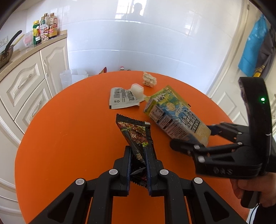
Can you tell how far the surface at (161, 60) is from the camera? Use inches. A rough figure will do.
39

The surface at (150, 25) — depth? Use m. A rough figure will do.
0.72

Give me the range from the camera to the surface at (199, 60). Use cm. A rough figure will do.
92

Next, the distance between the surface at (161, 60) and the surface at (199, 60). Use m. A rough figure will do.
0.41

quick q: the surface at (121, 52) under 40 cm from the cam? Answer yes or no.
no

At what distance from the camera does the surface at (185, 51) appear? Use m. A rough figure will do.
0.88

